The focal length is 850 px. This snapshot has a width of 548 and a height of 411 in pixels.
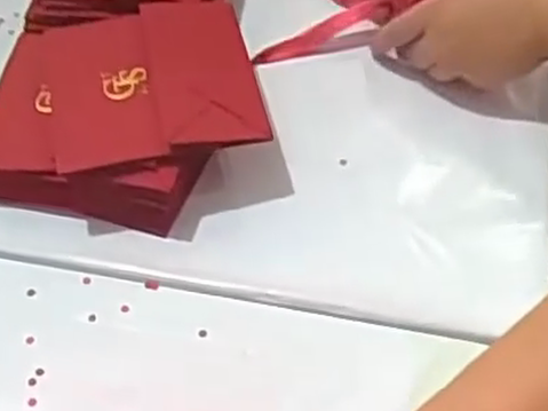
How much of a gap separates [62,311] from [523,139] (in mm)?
329

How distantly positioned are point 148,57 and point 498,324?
285mm

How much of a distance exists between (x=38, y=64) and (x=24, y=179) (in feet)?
0.332

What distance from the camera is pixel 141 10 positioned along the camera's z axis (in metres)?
0.617

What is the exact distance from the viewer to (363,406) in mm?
484

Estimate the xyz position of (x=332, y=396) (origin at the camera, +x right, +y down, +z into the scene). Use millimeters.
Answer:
(33, 108, 488)

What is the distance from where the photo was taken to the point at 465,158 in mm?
586

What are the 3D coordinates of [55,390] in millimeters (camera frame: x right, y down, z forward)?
(-128, 109, 496)

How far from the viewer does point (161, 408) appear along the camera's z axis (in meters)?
0.492

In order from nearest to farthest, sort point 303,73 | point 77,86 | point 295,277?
1. point 295,277
2. point 77,86
3. point 303,73

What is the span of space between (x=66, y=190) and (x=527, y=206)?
29.6cm

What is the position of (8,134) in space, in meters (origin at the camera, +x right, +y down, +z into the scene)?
(-0.180, -0.048, 0.566)

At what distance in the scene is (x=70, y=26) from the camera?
0.628m

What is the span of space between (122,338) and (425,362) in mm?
181

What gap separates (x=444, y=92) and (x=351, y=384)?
0.245m

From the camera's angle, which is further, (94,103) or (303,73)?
(303,73)

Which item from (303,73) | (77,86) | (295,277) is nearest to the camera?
(295,277)

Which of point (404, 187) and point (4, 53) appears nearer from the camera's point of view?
point (404, 187)

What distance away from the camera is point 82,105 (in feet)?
1.872

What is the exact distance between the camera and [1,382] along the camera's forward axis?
50.1cm

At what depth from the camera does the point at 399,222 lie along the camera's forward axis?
56.2cm

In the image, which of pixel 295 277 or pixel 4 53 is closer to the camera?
pixel 295 277

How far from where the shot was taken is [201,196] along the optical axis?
57.4 centimetres
